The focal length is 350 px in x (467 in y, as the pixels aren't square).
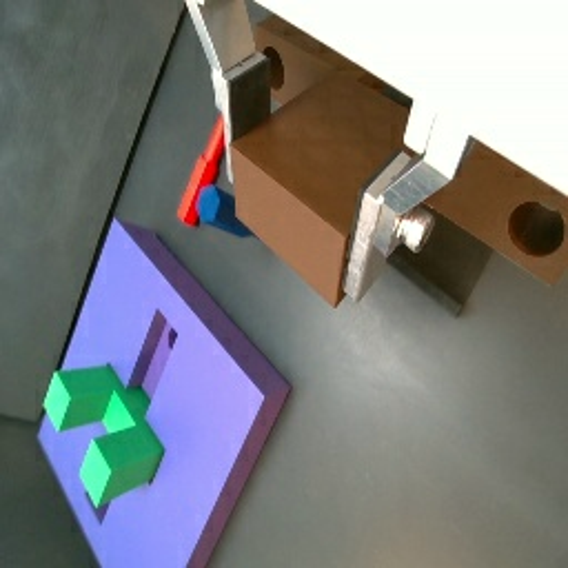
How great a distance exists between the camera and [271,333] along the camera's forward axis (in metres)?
0.34

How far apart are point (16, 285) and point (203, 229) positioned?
0.27 metres

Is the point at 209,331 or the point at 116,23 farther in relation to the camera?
the point at 116,23

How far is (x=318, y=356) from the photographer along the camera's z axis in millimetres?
317

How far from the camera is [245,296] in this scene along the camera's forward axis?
358mm

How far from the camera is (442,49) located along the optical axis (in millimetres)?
64

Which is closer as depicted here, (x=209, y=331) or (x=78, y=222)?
(x=209, y=331)

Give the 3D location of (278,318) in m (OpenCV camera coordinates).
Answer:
(0.001, 0.023, 0.338)

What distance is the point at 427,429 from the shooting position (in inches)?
10.70

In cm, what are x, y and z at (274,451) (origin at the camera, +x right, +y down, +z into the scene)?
(-0.3, 11.9, 33.2)

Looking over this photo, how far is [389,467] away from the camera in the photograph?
283 mm

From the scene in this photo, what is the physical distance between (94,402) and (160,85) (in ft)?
0.96

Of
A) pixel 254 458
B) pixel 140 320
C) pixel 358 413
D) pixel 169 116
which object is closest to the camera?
pixel 358 413

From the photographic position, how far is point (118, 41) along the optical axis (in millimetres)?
406

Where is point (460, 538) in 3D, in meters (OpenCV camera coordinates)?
(0.137, 0.141, 0.257)

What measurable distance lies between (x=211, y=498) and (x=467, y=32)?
30.6 centimetres

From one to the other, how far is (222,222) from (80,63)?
0.28 m

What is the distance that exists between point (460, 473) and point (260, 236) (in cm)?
21.3

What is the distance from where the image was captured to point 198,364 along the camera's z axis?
0.31 m

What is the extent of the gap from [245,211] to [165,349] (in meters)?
0.23

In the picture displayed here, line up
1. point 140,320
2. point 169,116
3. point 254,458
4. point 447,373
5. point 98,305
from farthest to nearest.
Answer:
point 169,116, point 98,305, point 140,320, point 254,458, point 447,373

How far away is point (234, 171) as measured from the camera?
0.16m

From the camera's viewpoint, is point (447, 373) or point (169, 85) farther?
point (169, 85)
